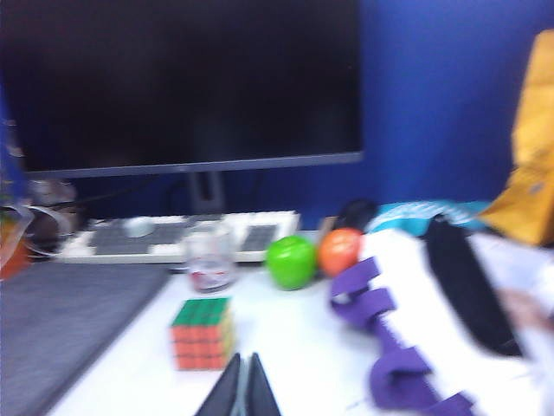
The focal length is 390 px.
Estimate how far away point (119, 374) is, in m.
0.453
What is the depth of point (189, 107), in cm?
65.0
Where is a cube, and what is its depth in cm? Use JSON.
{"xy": [202, 333], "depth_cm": 43.1}
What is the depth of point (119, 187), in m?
0.845
